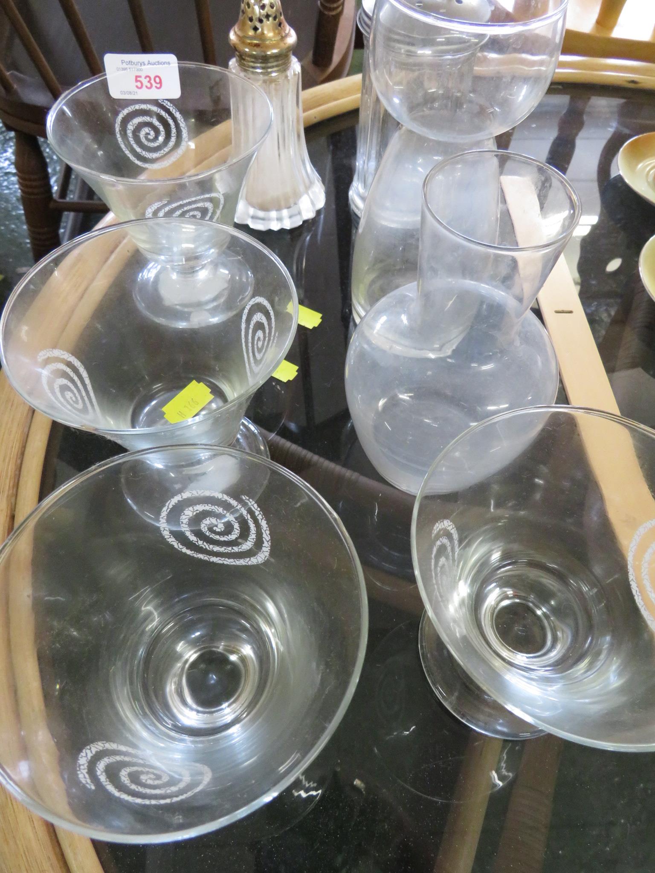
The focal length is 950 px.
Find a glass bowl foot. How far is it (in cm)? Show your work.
Location: (466, 692)
Endpoints: (418, 628), (514, 738)
Apparent size = sqrt((514 - 418)^2 + (738 - 628)^2) = 146 px
Real size: about 5.7 cm
Depth = focal length * real size / apparent size = 950 * 5.7 / 146 = 37.1 cm
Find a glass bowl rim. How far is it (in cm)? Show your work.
Location: (160, 179)
Endpoints: (47, 137), (270, 125)
Apparent size = sqrt((270 - 47)^2 + (137 - 125)^2) = 223 px
Real size: about 10.6 cm
Depth = focal length * real size / apparent size = 950 * 10.6 / 223 = 45.2 cm
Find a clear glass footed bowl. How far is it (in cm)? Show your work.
Location: (163, 143)
Endpoints: (51, 145), (263, 140)
Apparent size = sqrt((263 - 51)^2 + (145 - 140)^2) = 212 px
Real size: about 10.7 cm
Depth = focal length * real size / apparent size = 950 * 10.7 / 212 = 47.9 cm
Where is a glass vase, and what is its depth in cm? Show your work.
Location: (461, 313)
Endpoints: (388, 478), (529, 158)
Apparent size = sqrt((529 - 388)^2 + (478 - 158)^2) = 350 px
Real size: about 14.4 cm
Depth = focal length * real size / apparent size = 950 * 14.4 / 350 = 39.1 cm
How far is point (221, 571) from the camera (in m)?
0.378
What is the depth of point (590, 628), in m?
0.379
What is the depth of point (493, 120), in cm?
41.2
